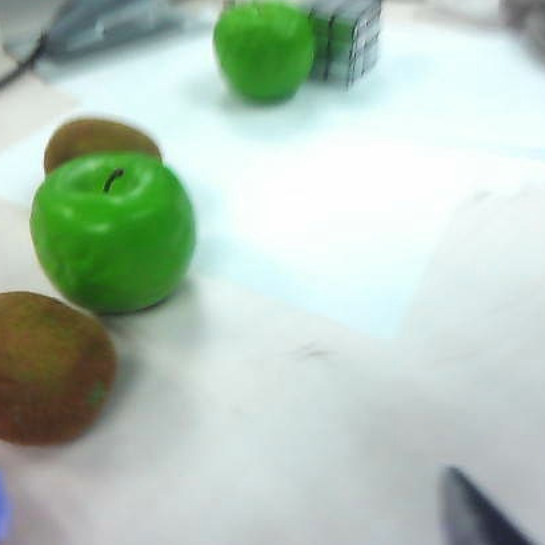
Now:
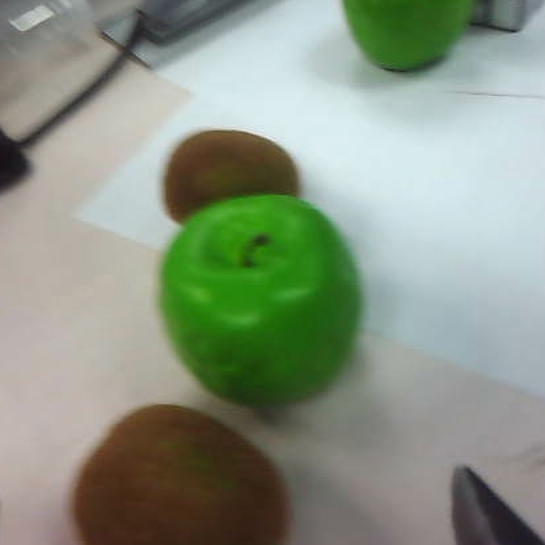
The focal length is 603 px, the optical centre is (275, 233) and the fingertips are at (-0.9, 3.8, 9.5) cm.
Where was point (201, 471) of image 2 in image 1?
[51, 324]
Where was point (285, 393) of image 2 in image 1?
[128, 301]
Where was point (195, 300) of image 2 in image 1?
[61, 212]
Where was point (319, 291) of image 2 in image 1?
[160, 212]
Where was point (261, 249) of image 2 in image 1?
[119, 180]
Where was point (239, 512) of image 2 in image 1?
[79, 350]
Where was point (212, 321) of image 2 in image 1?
[73, 228]
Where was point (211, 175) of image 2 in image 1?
[87, 143]
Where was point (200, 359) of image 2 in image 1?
[59, 258]
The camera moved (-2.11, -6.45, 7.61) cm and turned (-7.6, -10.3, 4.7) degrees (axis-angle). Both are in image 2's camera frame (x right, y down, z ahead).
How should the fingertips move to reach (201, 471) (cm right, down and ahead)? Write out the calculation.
Same point in image 1: (51, 324)
Lens distortion: small
Corrected for the turn = (51, 324) rotated by (7.6, 10.3, -4.7) degrees = (174, 254)
Shift in y = 254 - 471 = -217 px
Pixels from centre = 254 - 233 = 21 px
Depth = (focal length · move down - pixels from centre · move ahead) / shift = (603 · (-6.45) - 21 · 7.61) / (-217) = (-3889.35 - 159.81) / (-217) = -4049.16 / (-217) = 18.7 cm
Right of the camera = (x - centre x) · depth / focal length = (201 - 275) · 18.7 / 603 = -2.3 cm
Down from the camera = (y - centre y) · depth / focal length = (471 - 233) · 18.7 / 603 = 7.4 cm
From the fingertips = (right, down, depth) - fingertips = (-2.3, 7.4, 18.7) - (-0.9, 3.8, 9.5) = (-1.4, 3.6, 9.2) cm
Between the fingers? no
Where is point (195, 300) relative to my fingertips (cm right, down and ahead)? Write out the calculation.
Same point in image 1: (61, 212)
Lens distortion: small
Corrected for the turn = (61, 212) rotated by (7.6, 10.3, -4.7) degrees = (171, 147)
Shift in y = 147 - 300 = -153 px
Pixels from centre = 147 - 233 = -86 px
Depth = (focal length · move down - pixels from centre · move ahead) / shift = (603 · (-6.45) - (-86) · 7.61) / (-153) = (-3889.35 - (-654.46)) / (-153) = -3234.89 / (-153) = 21.1 cm
Right of the camera = (x - centre x) · depth / focal length = (195 - 275) · 21.1 / 603 = -2.8 cm
Down from the camera = (y - centre y) · depth / focal length = (300 - 233) · 21.1 / 603 = 2.3 cm
From the fingertips = (right, down, depth) - fingertips = (-2.8, 2.3, 21.1) - (-0.9, 3.8, 9.5) = (-1.9, -1.5, 11.6) cm
Between the fingers? no
